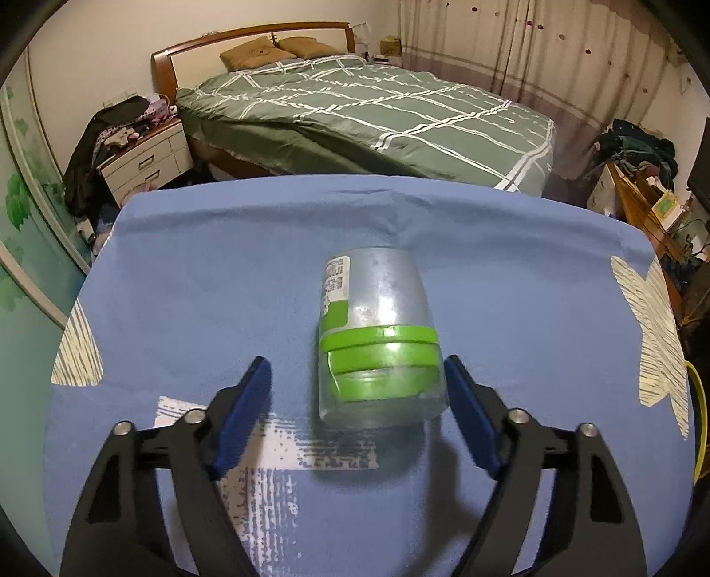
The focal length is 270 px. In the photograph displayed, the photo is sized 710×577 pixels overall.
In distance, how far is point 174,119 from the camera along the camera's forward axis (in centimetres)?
117.6

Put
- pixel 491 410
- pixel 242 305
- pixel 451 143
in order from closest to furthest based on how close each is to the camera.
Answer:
pixel 491 410, pixel 242 305, pixel 451 143

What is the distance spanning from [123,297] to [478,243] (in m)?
0.26

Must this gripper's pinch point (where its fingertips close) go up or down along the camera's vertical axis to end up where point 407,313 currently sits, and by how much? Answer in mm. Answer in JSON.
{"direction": "up", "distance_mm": 27}

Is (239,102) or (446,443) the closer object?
(446,443)

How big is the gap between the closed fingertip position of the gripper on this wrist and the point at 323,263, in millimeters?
65

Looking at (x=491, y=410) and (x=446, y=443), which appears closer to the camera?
(x=491, y=410)

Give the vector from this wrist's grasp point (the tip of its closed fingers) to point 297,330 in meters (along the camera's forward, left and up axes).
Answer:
(0.012, 0.029, 0.015)

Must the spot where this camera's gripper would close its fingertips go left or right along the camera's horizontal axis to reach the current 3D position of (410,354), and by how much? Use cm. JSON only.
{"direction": "right", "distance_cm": 2.0}

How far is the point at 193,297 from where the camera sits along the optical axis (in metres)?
0.15

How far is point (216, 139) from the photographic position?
107.3cm

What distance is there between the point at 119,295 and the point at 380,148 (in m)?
0.68

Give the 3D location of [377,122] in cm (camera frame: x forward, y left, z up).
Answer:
(75.7, -8.3, 55.3)

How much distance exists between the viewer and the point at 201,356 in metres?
0.13

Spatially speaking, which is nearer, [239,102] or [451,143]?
[451,143]

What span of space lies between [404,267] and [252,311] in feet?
0.29

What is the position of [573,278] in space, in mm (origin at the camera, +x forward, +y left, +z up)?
(167, -178, 12)

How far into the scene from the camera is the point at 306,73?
4.329ft

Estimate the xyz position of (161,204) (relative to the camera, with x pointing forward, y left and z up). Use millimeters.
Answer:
(183, 163, 76)

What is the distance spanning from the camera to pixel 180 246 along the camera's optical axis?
166mm

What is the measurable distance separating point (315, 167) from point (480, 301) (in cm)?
76.0

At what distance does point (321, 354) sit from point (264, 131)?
103.0 cm

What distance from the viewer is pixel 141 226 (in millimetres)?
172

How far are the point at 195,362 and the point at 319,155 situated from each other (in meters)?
0.76

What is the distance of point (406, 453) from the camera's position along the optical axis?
0.11m

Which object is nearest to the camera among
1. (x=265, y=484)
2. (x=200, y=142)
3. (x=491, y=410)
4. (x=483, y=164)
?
(x=491, y=410)

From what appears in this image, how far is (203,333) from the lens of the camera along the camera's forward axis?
0.14 meters
